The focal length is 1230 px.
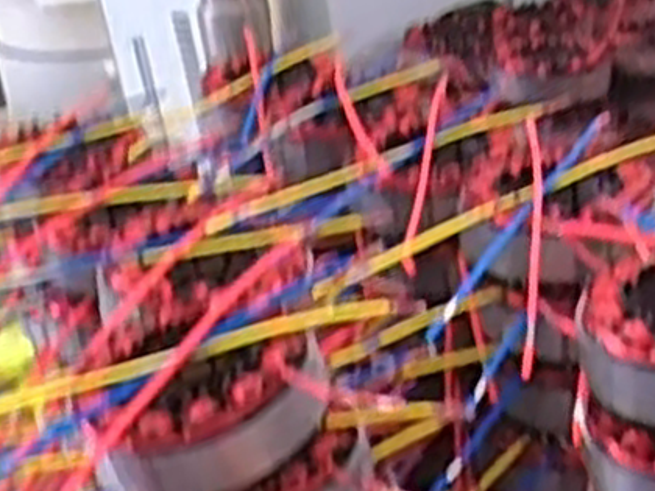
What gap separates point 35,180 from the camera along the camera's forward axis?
648mm

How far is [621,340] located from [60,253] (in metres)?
0.285

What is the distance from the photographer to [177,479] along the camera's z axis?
1.369 feet

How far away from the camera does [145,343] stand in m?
0.465

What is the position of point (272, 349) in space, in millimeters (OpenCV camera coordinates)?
(-19, 36, 430)

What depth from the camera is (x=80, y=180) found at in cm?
63.9

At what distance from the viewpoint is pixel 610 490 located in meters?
0.431

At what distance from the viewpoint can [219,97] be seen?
727 millimetres

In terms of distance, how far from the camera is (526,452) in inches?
21.69

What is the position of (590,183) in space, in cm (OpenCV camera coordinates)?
(12.2, -2.9, 56.1)

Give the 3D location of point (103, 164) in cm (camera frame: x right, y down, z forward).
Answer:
(-11.5, -4.2, 65.0)

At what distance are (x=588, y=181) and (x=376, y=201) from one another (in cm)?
10.0

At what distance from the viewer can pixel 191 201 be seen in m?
0.583

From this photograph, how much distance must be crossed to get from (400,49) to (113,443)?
59.2 centimetres

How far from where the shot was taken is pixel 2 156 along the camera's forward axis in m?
0.667

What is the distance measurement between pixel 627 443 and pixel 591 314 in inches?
1.84

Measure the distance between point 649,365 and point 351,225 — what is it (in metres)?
0.182
